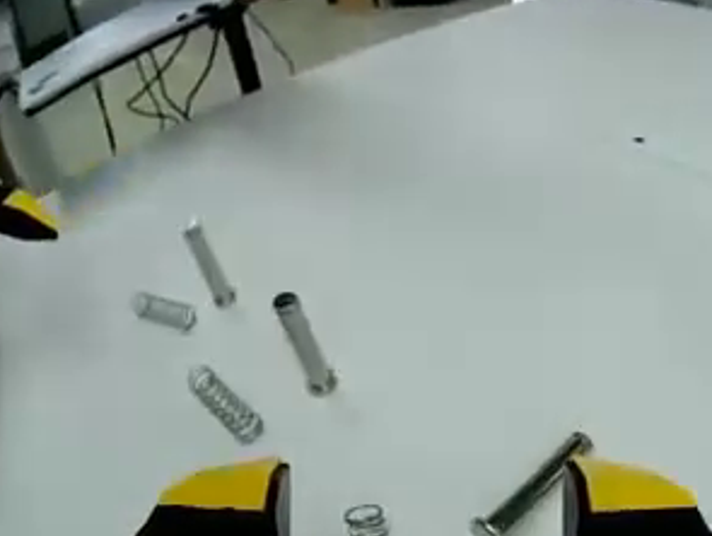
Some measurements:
> Tell me the distance from the viewpoint to point (549, 88). Report lengths in millimetres. A rough figure will do. Digits only.
500
> Tell me the distance from the viewpoint to point (418, 438). Report lengths in millimetres. A rough figure will do. Digits only.
218
> Tell me the distance from the viewpoint to point (508, 387). Report lengths in millimetres. A rough figure will do. Digits only.
227
> Tell me the distance from the viewpoint to point (691, 107). Report lengths in millimetres. A rough figure will do. Digits only.
414
> Tell me the distance from the viewpoint to point (428, 286). Report lengths in millimetres. A rough figure will do. Digits only.
296
